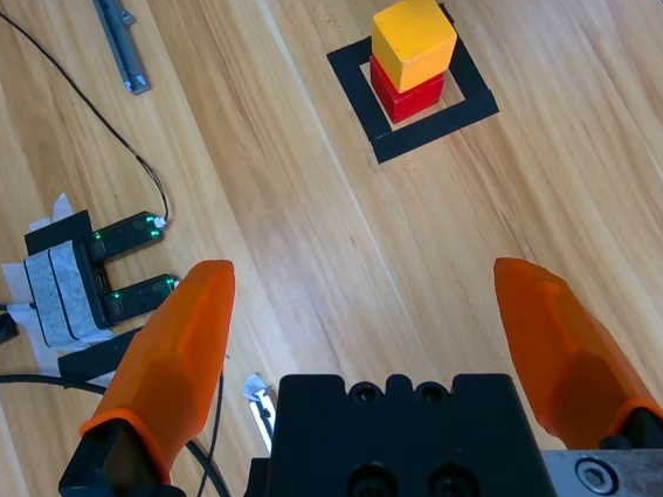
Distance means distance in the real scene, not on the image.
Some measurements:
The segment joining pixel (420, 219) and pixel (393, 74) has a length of 0.106 metres.
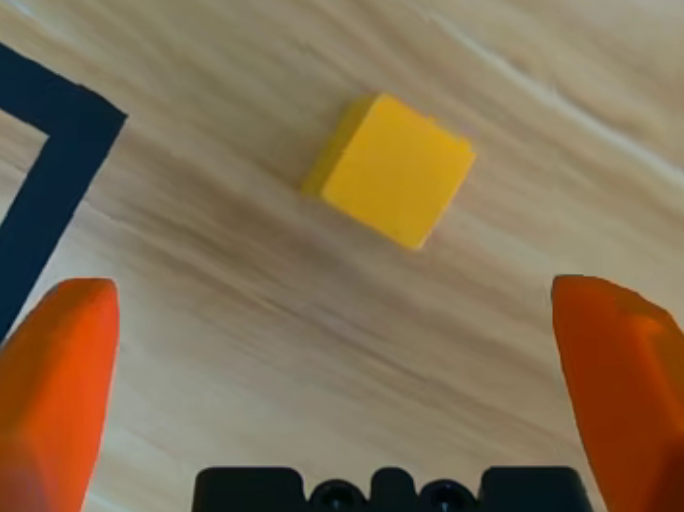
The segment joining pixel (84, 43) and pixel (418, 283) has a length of 0.149 metres.
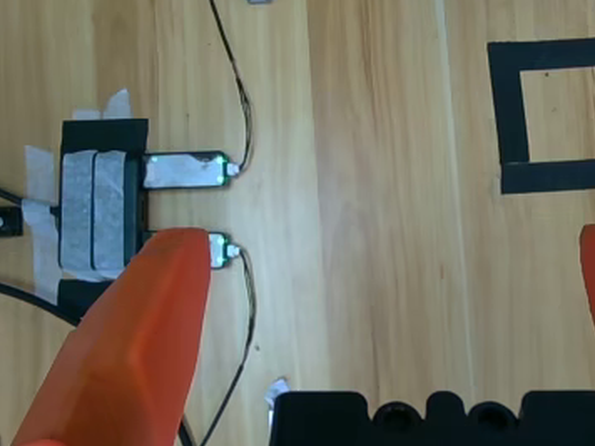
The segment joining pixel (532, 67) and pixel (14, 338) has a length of 0.382 metres.
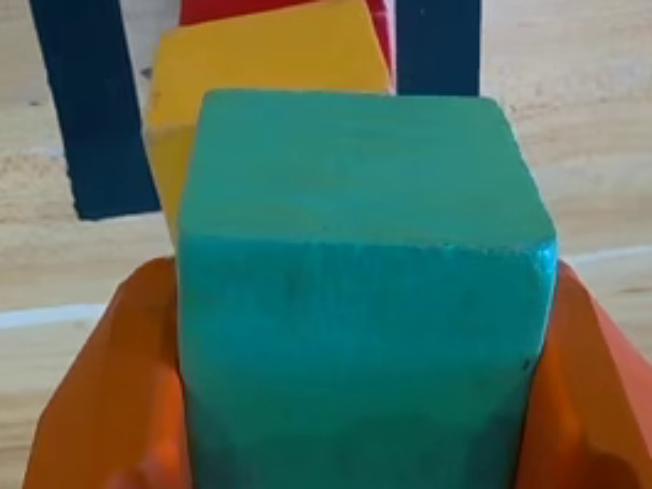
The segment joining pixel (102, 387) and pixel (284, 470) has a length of 0.026 metres.
